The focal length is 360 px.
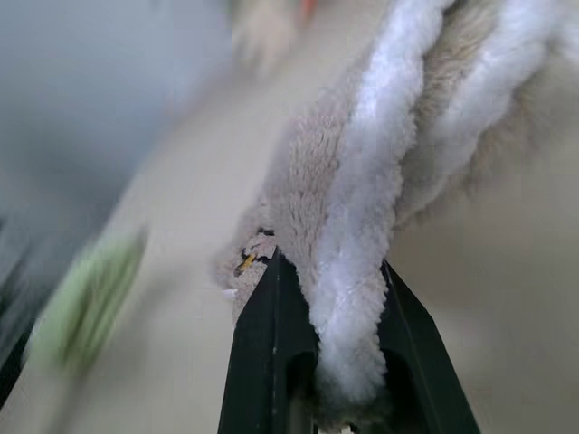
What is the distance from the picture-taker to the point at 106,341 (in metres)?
0.38

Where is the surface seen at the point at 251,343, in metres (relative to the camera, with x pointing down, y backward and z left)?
(0.021, -0.060, 0.006)

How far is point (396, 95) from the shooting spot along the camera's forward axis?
62 mm

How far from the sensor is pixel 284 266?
6.8cm

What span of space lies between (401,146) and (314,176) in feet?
0.05

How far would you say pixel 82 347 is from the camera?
36.7 centimetres

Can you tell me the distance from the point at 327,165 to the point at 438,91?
0.03 m

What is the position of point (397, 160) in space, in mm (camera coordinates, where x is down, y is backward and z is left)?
(-10, -62, -20)

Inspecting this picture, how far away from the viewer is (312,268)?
65 millimetres

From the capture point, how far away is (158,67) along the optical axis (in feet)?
2.63

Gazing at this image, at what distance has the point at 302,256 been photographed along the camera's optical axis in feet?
0.22

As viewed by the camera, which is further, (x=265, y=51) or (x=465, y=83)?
(x=265, y=51)

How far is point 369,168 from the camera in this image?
0.203 ft

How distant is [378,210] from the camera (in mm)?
61

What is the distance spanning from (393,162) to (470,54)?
2.8cm

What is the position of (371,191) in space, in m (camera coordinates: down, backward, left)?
(-0.004, -0.062, -0.015)

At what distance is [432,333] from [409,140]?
0.109 ft

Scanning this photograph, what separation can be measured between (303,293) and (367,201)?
0.066ft

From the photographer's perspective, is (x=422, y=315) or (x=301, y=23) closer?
(x=422, y=315)

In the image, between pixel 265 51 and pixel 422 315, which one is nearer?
pixel 422 315
